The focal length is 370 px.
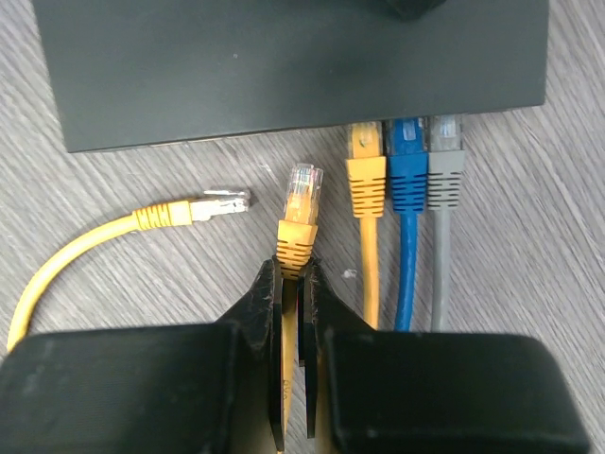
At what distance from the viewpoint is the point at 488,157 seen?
0.146 meters

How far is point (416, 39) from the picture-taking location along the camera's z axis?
0.373 feet

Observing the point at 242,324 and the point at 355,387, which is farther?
the point at 242,324

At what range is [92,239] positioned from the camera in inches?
5.91

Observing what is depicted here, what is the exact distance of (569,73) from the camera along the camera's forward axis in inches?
5.46

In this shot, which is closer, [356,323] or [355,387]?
[355,387]

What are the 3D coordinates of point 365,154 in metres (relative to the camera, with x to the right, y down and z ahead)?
(0.022, -0.025, 0.130)

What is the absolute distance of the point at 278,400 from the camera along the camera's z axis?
0.325 feet

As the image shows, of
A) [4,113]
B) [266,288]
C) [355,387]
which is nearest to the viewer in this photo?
[355,387]

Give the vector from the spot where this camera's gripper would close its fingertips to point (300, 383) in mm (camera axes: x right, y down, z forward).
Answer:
(1, 53, 18)

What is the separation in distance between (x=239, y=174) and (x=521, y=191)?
11.4 cm

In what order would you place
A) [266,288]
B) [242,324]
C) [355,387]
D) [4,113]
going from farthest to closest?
1. [4,113]
2. [266,288]
3. [242,324]
4. [355,387]

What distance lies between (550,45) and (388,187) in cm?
7.9

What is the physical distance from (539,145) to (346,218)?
8.1cm

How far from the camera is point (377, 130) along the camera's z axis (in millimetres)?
128

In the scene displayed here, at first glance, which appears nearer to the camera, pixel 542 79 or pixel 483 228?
pixel 542 79

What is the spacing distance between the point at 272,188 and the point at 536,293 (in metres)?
0.122

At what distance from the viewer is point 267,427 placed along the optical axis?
78mm

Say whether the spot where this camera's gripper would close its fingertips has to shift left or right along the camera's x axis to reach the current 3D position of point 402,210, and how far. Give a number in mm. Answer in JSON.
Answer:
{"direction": "right", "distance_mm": 40}

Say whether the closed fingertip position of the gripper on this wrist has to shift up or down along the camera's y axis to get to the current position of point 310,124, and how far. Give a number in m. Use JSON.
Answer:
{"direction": "up", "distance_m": 0.051}

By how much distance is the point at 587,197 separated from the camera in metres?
0.149

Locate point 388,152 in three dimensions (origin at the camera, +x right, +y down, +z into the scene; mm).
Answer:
(31, -27, 134)

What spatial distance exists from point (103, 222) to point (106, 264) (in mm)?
18

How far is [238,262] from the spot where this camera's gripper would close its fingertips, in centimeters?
2.6

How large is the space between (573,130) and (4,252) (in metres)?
0.238

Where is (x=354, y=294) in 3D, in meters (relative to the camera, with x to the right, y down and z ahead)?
(0.021, 0.029, 0.159)

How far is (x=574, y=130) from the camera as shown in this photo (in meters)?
0.143
